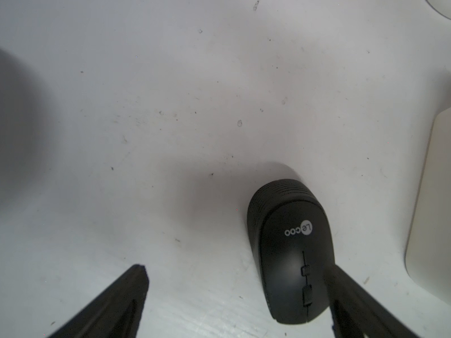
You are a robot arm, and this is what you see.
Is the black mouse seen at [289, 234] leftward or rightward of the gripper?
right
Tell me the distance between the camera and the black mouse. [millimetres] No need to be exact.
128 mm
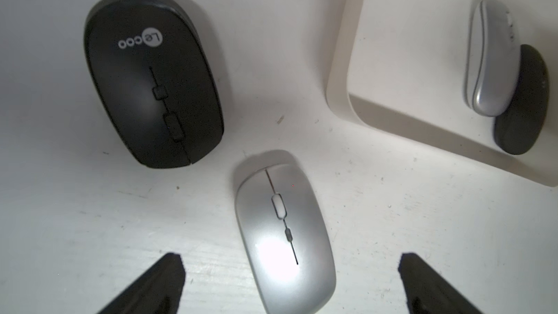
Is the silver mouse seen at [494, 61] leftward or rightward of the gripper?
right
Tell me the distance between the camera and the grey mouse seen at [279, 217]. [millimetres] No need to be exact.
155 mm
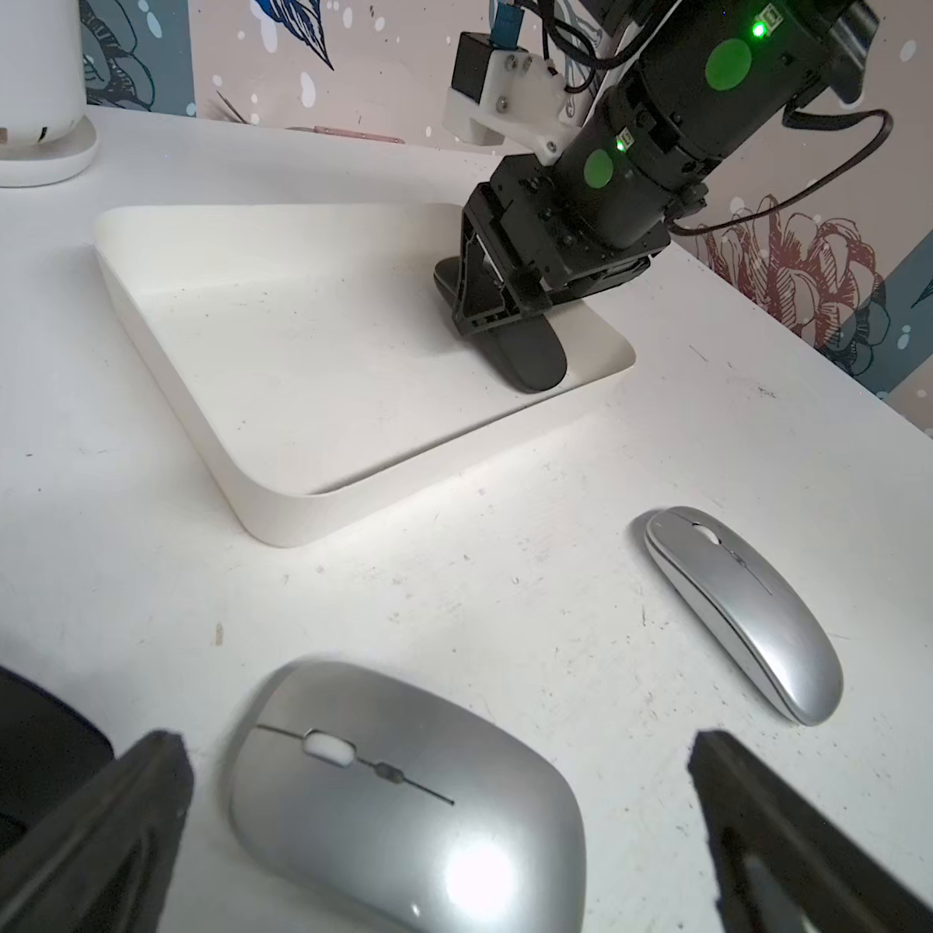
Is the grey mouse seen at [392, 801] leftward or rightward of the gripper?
left
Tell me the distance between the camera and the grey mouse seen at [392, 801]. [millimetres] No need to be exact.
147 mm
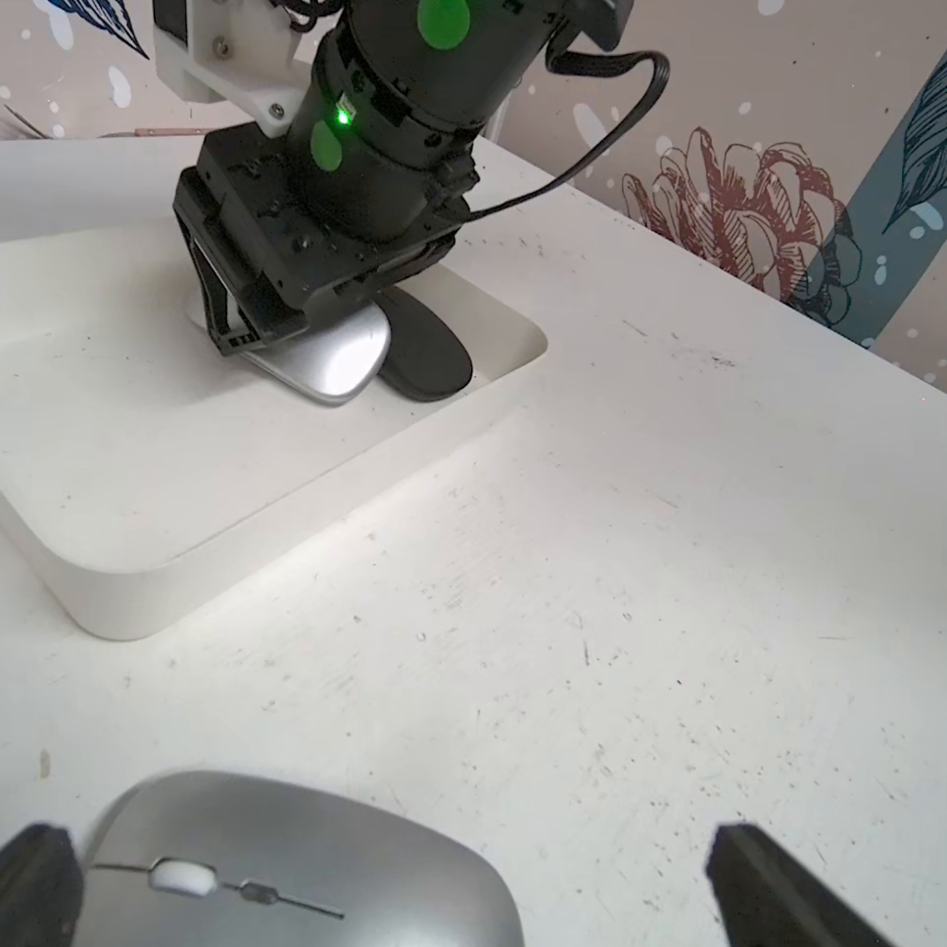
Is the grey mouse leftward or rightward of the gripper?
left
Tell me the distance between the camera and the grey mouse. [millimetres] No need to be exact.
149 mm
